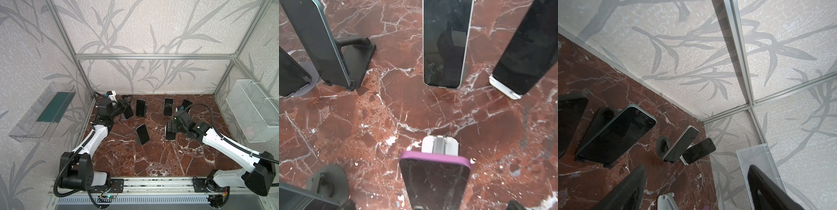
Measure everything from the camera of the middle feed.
In which direction and by how much should the end effector translate sideways to align with the white stand at (439, 144), in centimetres?

2.0 cm right

how far forward along the approach axis is the purple-cased phone at (434, 185) relative to the finger tips
1) 2.8 cm
2) 28.8 cm
3) 13.2 cm
4) 6.0 cm

4) 6.0 cm

How far forward is the white stand at (439, 144), measured from the fingertips along where the gripper points?
1) 27.7 cm
2) 14.6 cm
3) 52.6 cm

2) 14.6 cm

